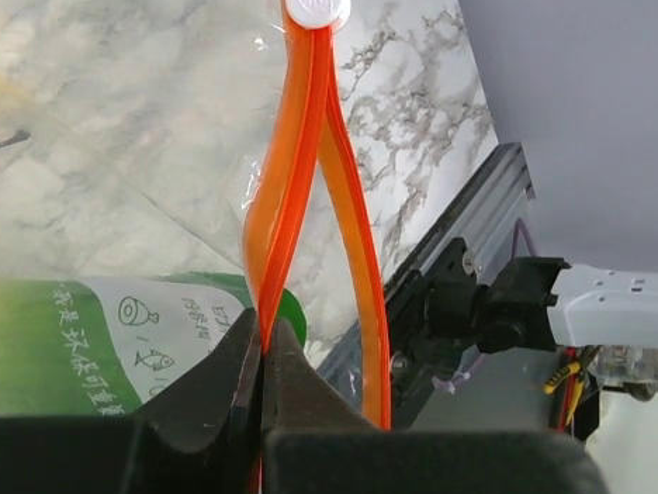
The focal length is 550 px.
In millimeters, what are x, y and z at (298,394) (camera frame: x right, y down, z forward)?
(-5, 24, 88)

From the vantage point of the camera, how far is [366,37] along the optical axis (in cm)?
54.7

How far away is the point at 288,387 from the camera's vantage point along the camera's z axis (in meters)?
0.091

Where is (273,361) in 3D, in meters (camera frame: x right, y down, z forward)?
(-0.011, 0.022, 0.105)

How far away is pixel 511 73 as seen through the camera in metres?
0.737

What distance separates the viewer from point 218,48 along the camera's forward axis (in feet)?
1.352

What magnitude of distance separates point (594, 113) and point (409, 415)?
44.2 cm

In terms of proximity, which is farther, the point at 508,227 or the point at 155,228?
the point at 508,227

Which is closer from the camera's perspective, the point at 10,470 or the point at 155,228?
the point at 10,470

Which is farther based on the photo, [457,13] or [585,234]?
[585,234]

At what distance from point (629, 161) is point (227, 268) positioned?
570mm

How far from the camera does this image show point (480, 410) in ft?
2.360

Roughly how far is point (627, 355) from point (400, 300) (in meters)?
0.647

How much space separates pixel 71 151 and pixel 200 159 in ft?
0.317

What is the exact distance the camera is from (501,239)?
0.770 metres

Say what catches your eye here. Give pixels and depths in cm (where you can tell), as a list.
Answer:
- green food [16,339]
- zipper [304,158]: 11.9 cm

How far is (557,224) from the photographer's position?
0.839m

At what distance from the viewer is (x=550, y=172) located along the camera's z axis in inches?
31.32
